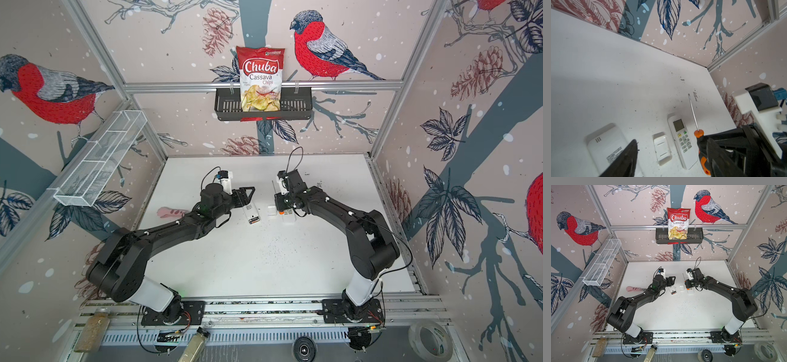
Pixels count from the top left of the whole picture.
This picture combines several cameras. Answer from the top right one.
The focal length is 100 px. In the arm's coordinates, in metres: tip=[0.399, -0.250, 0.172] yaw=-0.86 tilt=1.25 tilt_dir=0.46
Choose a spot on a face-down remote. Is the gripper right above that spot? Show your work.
Face-down remote: at (604, 144)
Where the gripper would land: (620, 161)
Error right in the image ≈ -0.039 m
Error up in the image ≈ 0.020 m
Image right, in the arm's axes = (cos(yaw), sin(yaw)) = (cos(-0.86), sin(-0.86)) = (0.652, -0.758)
Image up, in the arm's axes = (-sin(yaw), cos(yaw)) = (0.758, 0.652)
Move = error right * image right + error up * image up = -0.039 * (0.652, -0.758) + 0.020 * (0.758, 0.652) = (-0.010, 0.043) m
New position = tip + move = (0.399, -0.250) + (-0.010, 0.043) = (0.389, -0.207) m
Distance to move = sqrt((-0.010)^2 + 0.043^2) = 0.044 m
Lined up (within 0.02 m)? 0.044 >= 0.02, so no
